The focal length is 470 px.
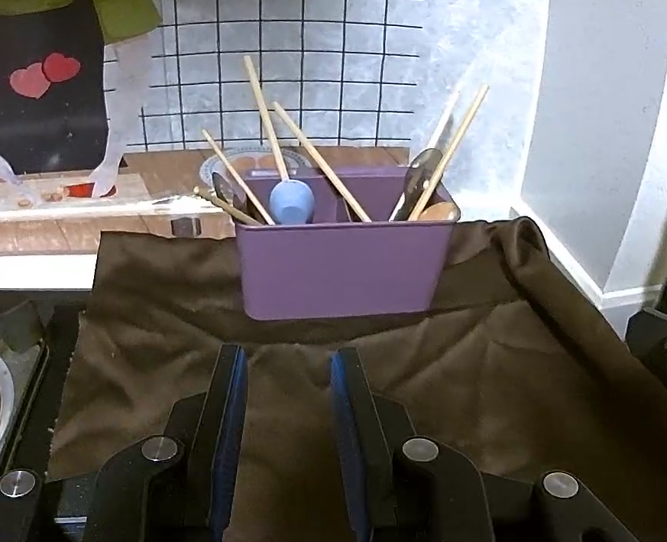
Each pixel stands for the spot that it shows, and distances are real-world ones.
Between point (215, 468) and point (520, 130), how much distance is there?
53.0cm

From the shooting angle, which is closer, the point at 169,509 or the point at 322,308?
the point at 169,509

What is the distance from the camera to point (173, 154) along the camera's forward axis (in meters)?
0.46

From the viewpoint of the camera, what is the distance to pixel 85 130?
1.406ft

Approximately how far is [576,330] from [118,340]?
39.6 centimetres

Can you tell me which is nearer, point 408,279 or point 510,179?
point 408,279

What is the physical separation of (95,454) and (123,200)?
297 mm

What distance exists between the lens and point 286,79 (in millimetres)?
436

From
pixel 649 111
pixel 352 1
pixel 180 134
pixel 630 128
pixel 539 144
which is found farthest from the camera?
pixel 539 144

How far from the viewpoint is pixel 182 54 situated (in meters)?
0.40

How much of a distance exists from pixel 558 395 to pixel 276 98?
38.3cm

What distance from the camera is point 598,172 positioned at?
0.39 metres

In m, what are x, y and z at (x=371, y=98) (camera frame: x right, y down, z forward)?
(0.042, -0.176, 0.460)

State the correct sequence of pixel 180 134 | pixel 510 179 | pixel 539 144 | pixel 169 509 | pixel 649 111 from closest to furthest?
pixel 169 509 → pixel 649 111 → pixel 180 134 → pixel 539 144 → pixel 510 179

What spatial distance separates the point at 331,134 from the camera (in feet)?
1.57

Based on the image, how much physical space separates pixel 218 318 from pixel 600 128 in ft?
1.31

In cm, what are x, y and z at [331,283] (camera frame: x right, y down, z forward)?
(-0.1, 1.1, 40.8)

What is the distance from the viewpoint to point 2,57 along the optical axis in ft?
1.19

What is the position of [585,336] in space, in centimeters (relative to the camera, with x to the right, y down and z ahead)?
(22.3, 6.1, 37.1)

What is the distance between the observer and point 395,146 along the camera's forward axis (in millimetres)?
495

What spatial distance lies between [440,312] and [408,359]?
71mm

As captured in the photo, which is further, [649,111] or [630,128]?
[630,128]

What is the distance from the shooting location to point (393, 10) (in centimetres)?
41.0
